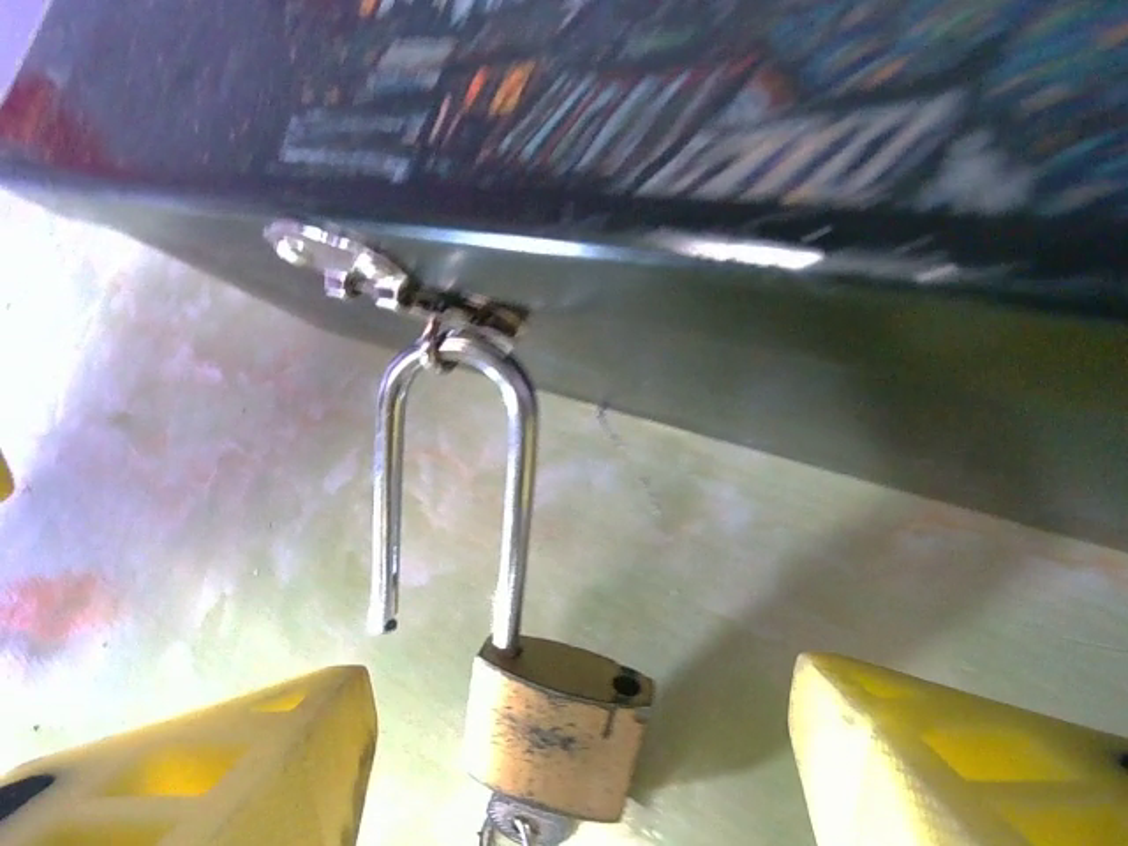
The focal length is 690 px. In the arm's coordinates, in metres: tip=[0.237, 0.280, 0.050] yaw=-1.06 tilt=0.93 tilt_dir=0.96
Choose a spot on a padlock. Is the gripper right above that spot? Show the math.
Padlock: pixel (557, 712)
Going straight down, the gripper lands at: (653, 691)
Error right in the picture ≈ -0.013 m
Error up in the picture ≈ -0.003 m
Picture right, in the arm's axes = (cos(yaw), sin(yaw)) = (cos(-1.06), sin(-1.06)) = (0.489, -0.872)
Picture up, in the arm's axes = (-sin(yaw), cos(yaw)) = (0.872, 0.489)
Move = error right * picture right + error up * picture up = -0.013 * (0.489, -0.872) + (-0.003) * (0.872, 0.489) = (-0.009, 0.010) m
New position = tip + move = (0.237, 0.280) + (-0.009, 0.010) = (0.228, 0.290) m
Length of the move = sqrt((-0.009)^2 + 0.010^2) = 0.013 m
Lined up (within 0.02 m)? 0.013 < 0.02, so yes
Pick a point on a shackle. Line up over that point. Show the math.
Shackle: pixel (460, 348)
Going straight down, the gripper lands at: (653, 691)
Error right in the picture ≈ -0.004 m
Error up in the picture ≈ 0.044 m
Picture right, in the arm's axes = (cos(yaw), sin(yaw)) = (cos(-1.06), sin(-1.06)) = (0.489, -0.872)
Picture up, in the arm's axes = (-sin(yaw), cos(yaw)) = (0.872, 0.489)
Move = error right * picture right + error up * picture up = -0.004 * (0.489, -0.872) + 0.044 * (0.872, 0.489) = (0.036, 0.025) m
New position = tip + move = (0.237, 0.280) + (0.036, 0.025) = (0.273, 0.305) m
Length of the move = sqrt(0.036^2 + 0.025^2) = 0.044 m
Already lined up (within 0.02 m)? 0.044 >= 0.02, so no
